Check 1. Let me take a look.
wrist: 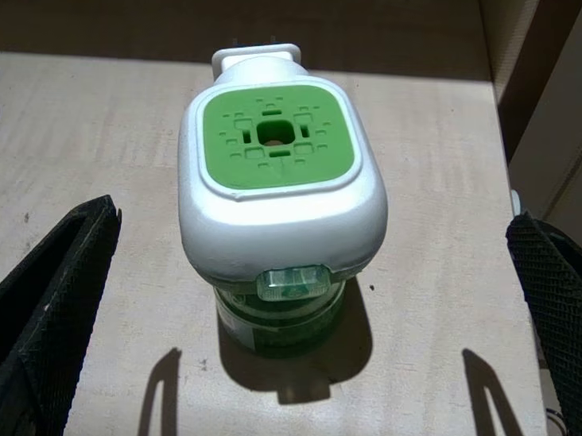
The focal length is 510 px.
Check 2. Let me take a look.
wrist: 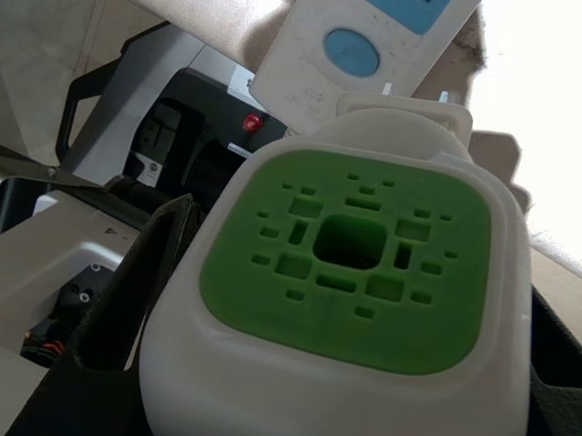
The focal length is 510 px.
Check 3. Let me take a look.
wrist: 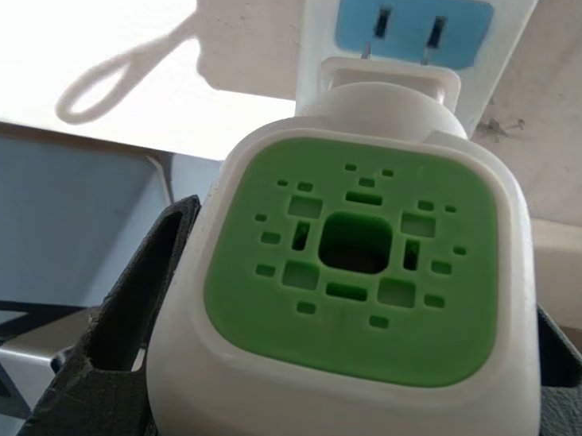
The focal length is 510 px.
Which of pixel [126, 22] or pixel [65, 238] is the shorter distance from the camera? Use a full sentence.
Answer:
In the depth comparison of pixel [126, 22] and pixel [65, 238], the closer one is pixel [126, 22].
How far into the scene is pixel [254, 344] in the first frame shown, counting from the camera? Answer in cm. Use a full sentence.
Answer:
The distance between the lens and pixel [254, 344] in the first frame shown is 16.7 cm.
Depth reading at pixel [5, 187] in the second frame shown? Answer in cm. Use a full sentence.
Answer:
The camera is separated from pixel [5, 187] in the second frame shown by 38.7 cm.
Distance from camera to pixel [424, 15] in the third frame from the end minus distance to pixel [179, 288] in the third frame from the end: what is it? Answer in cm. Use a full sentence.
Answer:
The additional distance from the camera to pixel [424, 15] in the third frame from the end, beyond pixel [179, 288] in the third frame from the end, is 12.2 cm.
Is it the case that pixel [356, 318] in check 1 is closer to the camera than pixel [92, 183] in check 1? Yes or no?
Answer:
Yes.
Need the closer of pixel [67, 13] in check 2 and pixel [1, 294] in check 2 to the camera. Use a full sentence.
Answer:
Comparing pixel [67, 13] in check 2 with pixel [1, 294] in check 2, the nearer to the camera is pixel [1, 294] in check 2.
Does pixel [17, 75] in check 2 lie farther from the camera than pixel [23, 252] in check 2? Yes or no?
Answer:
Yes.
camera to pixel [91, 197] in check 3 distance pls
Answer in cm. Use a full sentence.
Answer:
Pixel [91, 197] in check 3 lies at roughly 122.0 cm from the camera.
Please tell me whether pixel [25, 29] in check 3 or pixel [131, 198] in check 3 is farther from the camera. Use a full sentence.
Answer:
Of pixel [25, 29] in check 3 and pixel [131, 198] in check 3, the one farther from the camera is pixel [131, 198] in check 3.
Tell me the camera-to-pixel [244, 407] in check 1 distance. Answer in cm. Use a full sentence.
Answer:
Measured from the camera, pixel [244, 407] in check 1 is 16.4 cm away.
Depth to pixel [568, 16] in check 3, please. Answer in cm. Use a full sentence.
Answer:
Pixel [568, 16] in check 3 lies at roughly 14.8 cm from the camera.
